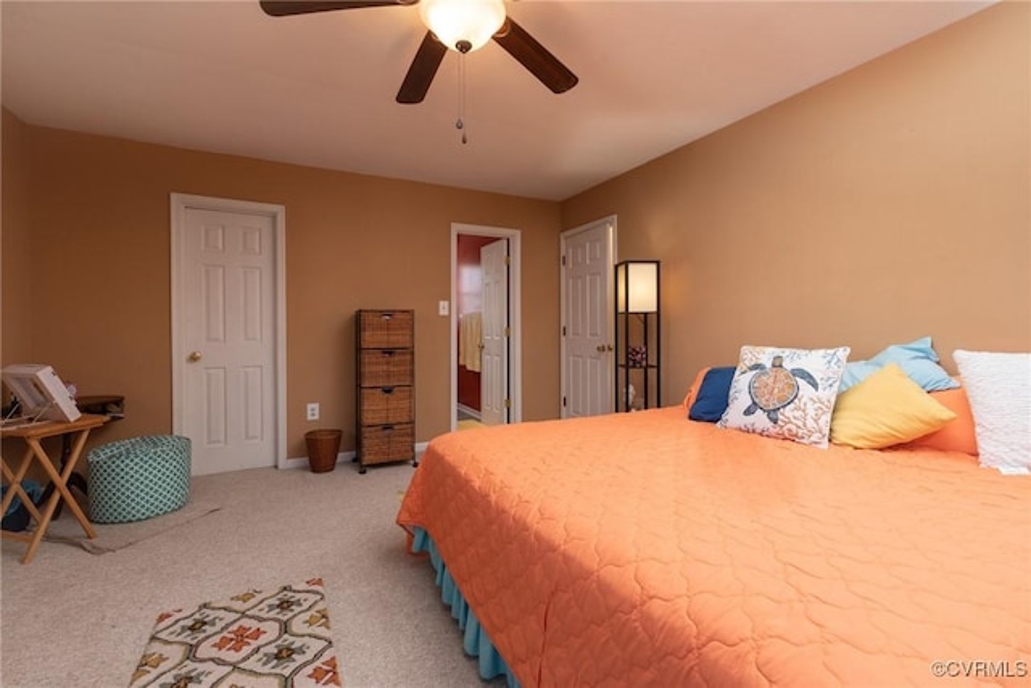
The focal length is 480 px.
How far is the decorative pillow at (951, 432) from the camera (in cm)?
172.6
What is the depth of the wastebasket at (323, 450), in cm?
353.1
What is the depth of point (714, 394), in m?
2.38
